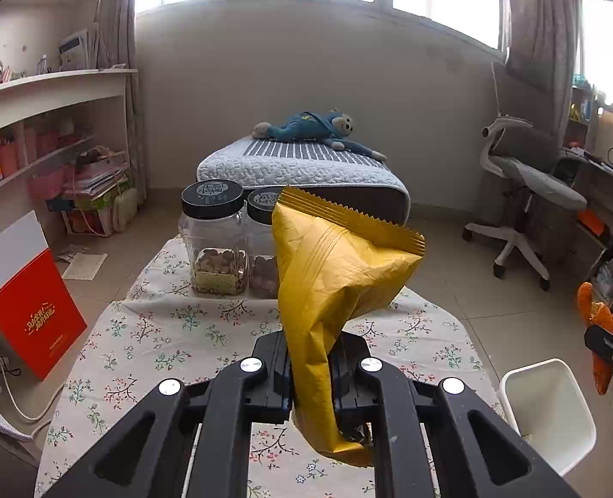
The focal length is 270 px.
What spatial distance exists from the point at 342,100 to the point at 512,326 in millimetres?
1170

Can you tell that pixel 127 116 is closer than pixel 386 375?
No

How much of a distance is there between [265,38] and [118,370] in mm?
1256

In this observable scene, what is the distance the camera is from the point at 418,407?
6.1 centimetres

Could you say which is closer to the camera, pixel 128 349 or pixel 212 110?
pixel 128 349

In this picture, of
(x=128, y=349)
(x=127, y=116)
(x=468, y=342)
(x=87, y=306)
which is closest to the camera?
(x=128, y=349)

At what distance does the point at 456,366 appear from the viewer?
1.048 feet

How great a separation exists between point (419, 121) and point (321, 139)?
23.21 inches

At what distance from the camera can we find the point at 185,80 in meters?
0.957

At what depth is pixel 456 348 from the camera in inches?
13.65

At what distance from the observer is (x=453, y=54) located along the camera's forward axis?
89.6 centimetres

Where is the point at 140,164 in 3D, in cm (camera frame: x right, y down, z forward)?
(-83.9, -42.8, 110.4)

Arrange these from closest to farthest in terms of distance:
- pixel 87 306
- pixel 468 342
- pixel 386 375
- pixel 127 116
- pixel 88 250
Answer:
pixel 386 375, pixel 468 342, pixel 87 306, pixel 88 250, pixel 127 116

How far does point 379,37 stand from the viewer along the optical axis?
887mm

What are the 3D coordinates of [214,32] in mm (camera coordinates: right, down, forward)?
(-418, -972, 844)

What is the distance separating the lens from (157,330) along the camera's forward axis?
0.336 m

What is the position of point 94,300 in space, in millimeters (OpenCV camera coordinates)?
(-707, 170, 664)

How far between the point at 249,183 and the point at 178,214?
28.60 inches

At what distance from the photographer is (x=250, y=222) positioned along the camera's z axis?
35.9cm

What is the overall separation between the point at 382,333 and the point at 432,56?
4.206 feet

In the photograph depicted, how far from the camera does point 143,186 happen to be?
115.5cm

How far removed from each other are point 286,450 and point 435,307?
13.68 inches

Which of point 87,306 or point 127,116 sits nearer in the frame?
point 87,306
